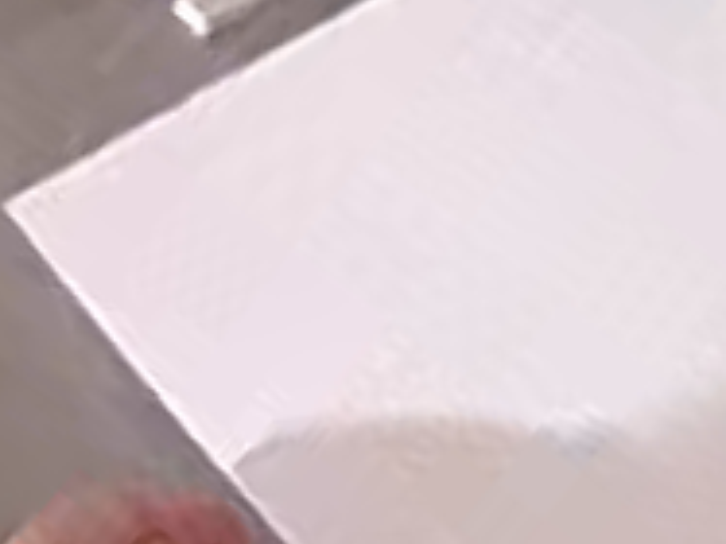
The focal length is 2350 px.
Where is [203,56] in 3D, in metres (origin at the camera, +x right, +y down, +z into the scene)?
(-0.051, -0.070, 0.763)

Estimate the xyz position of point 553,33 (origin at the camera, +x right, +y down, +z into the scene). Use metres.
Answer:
(0.064, -0.080, 0.792)

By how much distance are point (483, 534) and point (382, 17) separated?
0.189 metres

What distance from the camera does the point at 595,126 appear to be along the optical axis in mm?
776

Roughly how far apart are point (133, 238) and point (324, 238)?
0.197ft

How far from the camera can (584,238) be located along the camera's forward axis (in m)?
0.753

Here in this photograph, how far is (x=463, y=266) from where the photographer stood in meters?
0.741

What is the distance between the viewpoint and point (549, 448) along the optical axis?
2.339 feet

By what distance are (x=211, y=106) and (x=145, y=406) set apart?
11.2 centimetres

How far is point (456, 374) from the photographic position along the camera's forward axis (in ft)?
2.365

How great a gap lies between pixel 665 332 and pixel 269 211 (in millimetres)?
130

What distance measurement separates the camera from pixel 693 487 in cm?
70.9

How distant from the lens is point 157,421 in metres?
0.690

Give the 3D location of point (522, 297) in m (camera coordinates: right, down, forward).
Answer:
(0.050, 0.008, 0.739)

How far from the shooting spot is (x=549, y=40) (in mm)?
790

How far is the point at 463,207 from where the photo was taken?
2.467 feet

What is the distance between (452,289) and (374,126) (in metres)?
0.064

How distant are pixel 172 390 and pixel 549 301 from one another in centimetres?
12.6
